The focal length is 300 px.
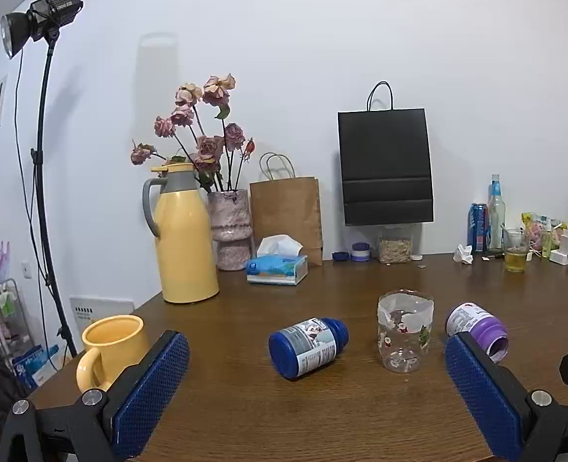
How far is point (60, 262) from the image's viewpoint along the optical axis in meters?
1.132

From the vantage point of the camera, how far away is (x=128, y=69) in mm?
958

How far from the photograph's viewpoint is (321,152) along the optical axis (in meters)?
0.909

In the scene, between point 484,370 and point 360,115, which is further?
point 360,115

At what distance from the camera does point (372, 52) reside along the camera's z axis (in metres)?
0.831

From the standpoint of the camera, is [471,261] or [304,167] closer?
[471,261]

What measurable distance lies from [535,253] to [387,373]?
0.814m

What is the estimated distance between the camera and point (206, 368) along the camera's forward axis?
385mm

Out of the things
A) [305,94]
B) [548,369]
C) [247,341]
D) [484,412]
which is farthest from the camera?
[305,94]

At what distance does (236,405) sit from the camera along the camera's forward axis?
0.996ft

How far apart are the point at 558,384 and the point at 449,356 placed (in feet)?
1.036

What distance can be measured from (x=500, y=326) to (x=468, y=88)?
854 mm

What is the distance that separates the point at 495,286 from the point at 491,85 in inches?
28.01

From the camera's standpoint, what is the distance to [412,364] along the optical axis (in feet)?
1.051

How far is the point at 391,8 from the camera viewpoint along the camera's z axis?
0.788m

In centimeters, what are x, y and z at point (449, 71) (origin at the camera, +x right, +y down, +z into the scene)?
(53.0, -54.2, 79.7)

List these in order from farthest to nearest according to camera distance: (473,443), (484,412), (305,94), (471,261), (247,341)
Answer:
(305,94) > (471,261) > (247,341) > (473,443) > (484,412)

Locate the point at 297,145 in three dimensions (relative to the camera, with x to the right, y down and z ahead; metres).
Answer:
(0.038, -0.265, 0.918)

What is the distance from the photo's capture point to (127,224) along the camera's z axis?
1.046 m

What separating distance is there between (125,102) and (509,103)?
1.401 meters

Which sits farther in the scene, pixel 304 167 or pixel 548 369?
pixel 304 167

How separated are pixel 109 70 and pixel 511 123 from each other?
1538mm

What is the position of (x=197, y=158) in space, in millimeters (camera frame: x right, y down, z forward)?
(-231, -192, 770)
